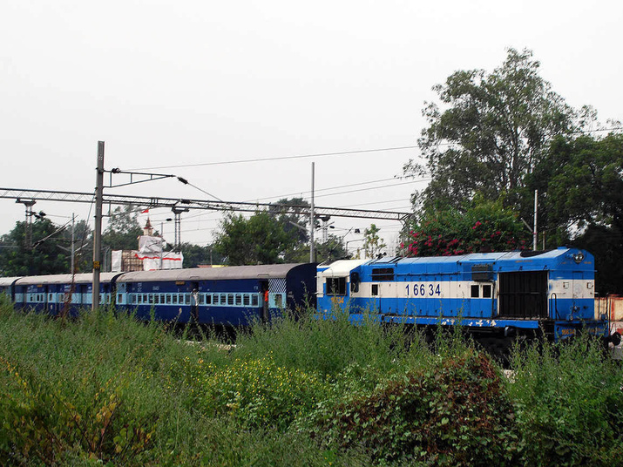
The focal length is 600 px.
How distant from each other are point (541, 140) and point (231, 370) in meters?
41.6

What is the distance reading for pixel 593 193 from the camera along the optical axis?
132ft

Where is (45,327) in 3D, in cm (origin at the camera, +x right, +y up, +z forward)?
(-638, -225, 1457)

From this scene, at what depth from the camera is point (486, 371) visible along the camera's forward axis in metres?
7.10

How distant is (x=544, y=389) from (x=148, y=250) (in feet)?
183

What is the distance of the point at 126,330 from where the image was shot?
1341 cm

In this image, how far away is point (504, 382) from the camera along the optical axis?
23.2 ft

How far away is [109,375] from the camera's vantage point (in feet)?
27.3

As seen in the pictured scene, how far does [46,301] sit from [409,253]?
2052 cm

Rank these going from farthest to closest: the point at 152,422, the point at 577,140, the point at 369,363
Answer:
the point at 577,140, the point at 369,363, the point at 152,422

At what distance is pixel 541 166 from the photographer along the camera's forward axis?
1724 inches

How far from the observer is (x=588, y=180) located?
133ft

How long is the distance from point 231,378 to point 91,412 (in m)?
2.41

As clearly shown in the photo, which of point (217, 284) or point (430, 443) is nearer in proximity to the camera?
point (430, 443)

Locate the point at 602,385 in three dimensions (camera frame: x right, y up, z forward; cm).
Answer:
(306, -160, 628)

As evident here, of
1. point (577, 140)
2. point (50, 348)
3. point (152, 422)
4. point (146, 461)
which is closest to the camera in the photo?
point (146, 461)

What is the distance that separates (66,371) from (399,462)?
4.54m

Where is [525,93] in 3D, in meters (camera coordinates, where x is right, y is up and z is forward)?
(15.95, 10.40, 44.55)

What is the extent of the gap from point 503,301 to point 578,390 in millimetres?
10103

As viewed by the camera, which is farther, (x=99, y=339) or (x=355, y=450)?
(x=99, y=339)

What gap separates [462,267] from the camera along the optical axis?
1687 centimetres

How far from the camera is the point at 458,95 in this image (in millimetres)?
46628

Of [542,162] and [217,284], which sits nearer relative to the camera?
[217,284]
